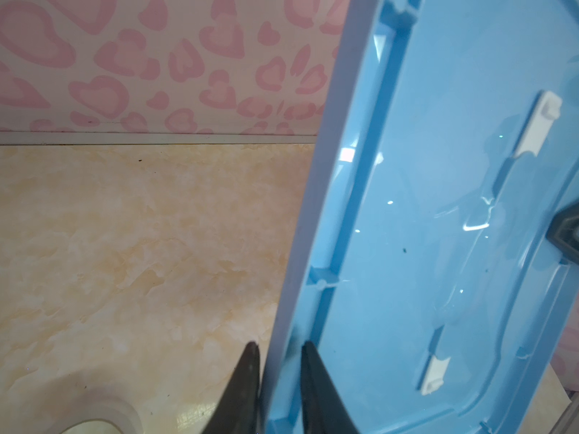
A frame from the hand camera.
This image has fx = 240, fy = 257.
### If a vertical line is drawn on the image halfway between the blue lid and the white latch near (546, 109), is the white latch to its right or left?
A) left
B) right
B

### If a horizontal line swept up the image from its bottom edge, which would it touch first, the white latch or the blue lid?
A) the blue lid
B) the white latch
A

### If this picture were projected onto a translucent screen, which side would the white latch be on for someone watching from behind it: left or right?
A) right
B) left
B

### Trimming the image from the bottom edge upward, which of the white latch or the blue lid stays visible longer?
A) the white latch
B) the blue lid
A

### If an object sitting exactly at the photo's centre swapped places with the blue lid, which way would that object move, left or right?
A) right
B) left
A

